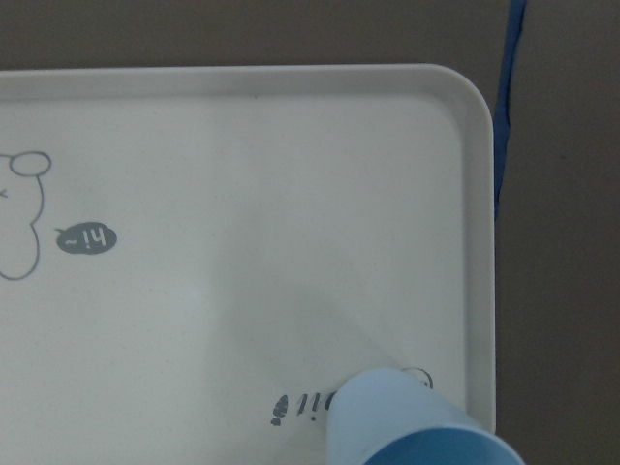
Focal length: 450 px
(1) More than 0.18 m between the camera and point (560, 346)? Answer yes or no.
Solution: Yes
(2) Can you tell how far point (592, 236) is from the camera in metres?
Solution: About 0.249 m
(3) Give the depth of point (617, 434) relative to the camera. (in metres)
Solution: About 0.259 m
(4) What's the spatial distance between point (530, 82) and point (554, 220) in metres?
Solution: About 0.075 m
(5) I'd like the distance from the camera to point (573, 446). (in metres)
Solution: About 0.257 m
